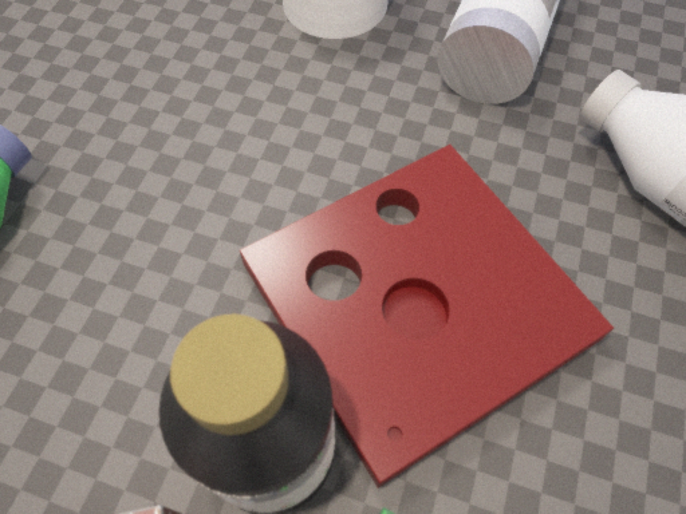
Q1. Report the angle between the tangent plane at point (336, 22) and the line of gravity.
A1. 1°.

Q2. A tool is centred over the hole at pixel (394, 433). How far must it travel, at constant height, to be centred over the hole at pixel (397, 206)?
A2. 111 mm.

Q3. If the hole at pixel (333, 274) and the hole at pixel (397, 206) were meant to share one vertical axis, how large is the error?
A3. 50 mm.

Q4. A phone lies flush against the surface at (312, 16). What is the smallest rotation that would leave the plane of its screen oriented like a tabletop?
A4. 89°.

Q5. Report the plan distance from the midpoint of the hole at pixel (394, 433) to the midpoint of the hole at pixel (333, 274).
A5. 77 mm.

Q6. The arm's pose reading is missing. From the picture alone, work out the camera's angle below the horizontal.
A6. 61°.

